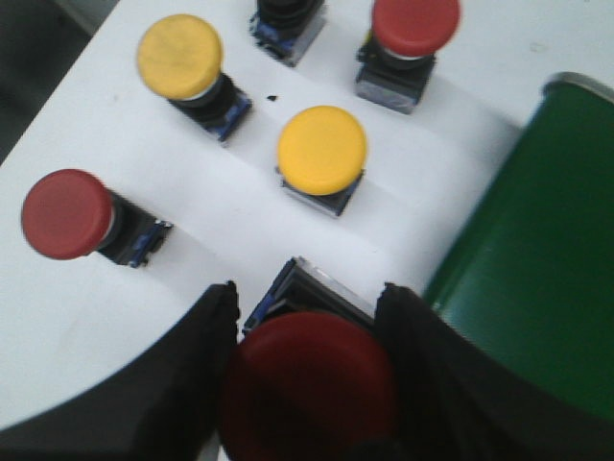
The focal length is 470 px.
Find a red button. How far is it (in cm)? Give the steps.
Location: (308, 385)
Edge pixels: (224, 386), (393, 386)
Size in the image = 393 − 224 = 169 px
Physical size ≈ 3.6 cm
Distance from the camera = focal length × physical size / size in the image = 470 × 3.6 / 169 = 10.0 cm
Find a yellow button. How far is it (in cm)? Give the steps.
Location: (321, 152)
Edge pixels: (276, 150), (367, 150)
Size in the image = 367 − 276 = 91 px
Physical size ≈ 4.2 cm
Distance from the camera = focal length × physical size / size in the image = 470 × 4.2 / 91 = 21.7 cm
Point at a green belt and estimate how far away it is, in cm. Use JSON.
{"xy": [538, 239], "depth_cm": 21.0}
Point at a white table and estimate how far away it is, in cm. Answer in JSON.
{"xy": [221, 211], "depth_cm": 27.5}
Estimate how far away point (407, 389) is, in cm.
9.7
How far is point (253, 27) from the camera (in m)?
0.285
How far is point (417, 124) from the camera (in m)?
0.276
